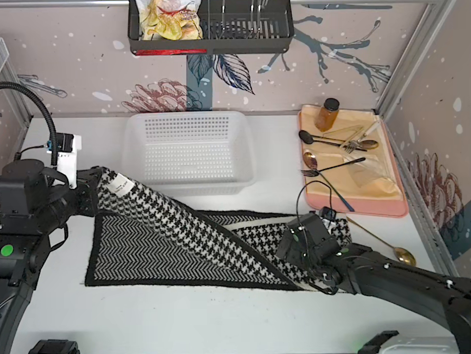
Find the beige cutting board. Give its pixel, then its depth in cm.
(354, 156), 111.1 cm
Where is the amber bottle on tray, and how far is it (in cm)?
(326, 117), 114.6 cm
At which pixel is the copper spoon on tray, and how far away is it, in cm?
(309, 159), 108.1 cm
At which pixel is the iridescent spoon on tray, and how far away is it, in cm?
(365, 143), 113.1 cm
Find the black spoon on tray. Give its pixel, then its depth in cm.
(305, 136), 115.0 cm
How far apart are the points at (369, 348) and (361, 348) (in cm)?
3.4
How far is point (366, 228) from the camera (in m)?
0.96
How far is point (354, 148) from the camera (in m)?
1.13
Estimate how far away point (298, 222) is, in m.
0.72
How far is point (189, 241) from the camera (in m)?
0.83
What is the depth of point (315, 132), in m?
1.17
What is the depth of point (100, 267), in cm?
90.2
